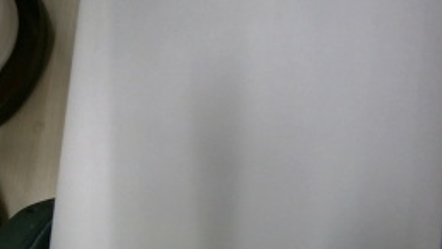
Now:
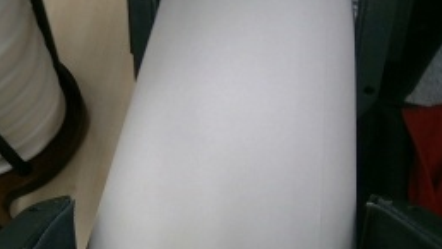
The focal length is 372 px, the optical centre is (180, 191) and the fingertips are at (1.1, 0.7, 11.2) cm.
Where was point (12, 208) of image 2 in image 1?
out of view
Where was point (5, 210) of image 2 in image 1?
out of view
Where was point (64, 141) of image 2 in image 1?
[21, 63]
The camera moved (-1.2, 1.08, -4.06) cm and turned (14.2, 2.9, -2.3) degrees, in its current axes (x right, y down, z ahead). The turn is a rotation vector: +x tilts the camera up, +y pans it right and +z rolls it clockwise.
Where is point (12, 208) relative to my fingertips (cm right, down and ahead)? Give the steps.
Match in image 1: out of view, so can't triangulate
Depth by eye ~ 20.3 cm
Right of the camera = (x - centre x) * depth / focal length = (12 - 180) * 20.3 / 372 = -9.2 cm
Down from the camera = (y - centre y) * depth / focal length = (208 - 191) * 20.3 / 372 = 0.9 cm
Offset = (right, down, depth) - fingertips = (-9.2, 0.9, 20.3) - (1.1, 0.7, 11.2) = (-10.3, 0.2, 9.1) cm
Would closing now pinch that exact spot? no
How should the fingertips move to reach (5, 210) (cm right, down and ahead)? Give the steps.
Match in image 1: out of view, so can't triangulate
Depth by eye ~ 19.6 cm
Right of the camera = (x - centre x) * depth / focal length = (5 - 180) * 19.6 / 372 = -9.2 cm
Down from the camera = (y - centre y) * depth / focal length = (210 - 191) * 19.6 / 372 = 1.0 cm
Offset = (right, down, depth) - fingertips = (-9.2, 1.0, 19.6) - (1.1, 0.7, 11.2) = (-10.3, 0.3, 8.4) cm
Would closing now pinch that exact spot? no
